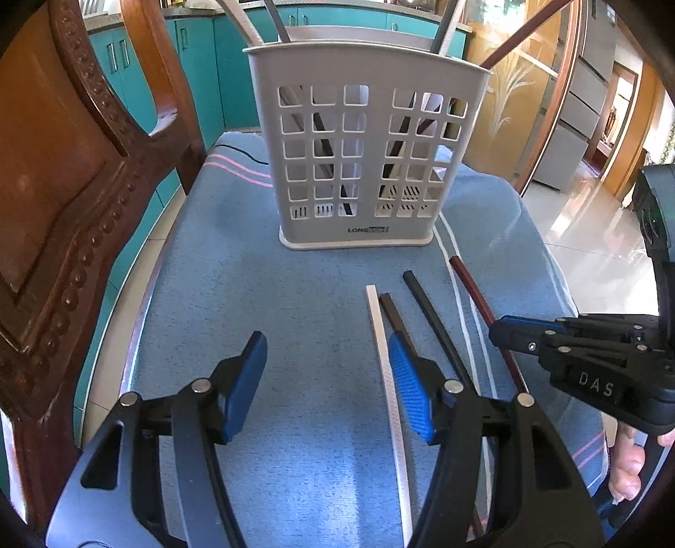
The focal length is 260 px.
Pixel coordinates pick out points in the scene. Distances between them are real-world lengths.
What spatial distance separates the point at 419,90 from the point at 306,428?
0.201 meters

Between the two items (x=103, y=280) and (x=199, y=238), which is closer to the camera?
(x=103, y=280)

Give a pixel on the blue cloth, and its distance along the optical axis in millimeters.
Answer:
(274, 295), 182 millimeters

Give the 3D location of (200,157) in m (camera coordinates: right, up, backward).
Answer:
(-0.139, 0.127, -0.240)

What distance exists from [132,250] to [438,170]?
858 mm

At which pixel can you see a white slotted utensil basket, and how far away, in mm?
(363,169), 159 mm

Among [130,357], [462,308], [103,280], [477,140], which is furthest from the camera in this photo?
[477,140]

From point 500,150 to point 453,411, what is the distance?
109.3cm

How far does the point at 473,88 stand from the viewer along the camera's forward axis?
0.104 m

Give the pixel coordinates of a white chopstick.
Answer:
(386, 358)

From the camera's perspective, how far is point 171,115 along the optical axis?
188 millimetres

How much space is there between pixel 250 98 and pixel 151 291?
1.353 m

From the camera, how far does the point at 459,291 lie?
0.187 meters

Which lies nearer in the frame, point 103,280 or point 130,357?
point 103,280

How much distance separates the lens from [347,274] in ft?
0.640

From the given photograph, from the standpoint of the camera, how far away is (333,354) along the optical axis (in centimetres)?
15.7

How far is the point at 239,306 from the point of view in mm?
174

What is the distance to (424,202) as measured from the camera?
0.183 m

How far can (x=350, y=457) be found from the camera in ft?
0.388

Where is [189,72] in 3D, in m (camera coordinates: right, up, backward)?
(-0.564, 0.824, -0.712)
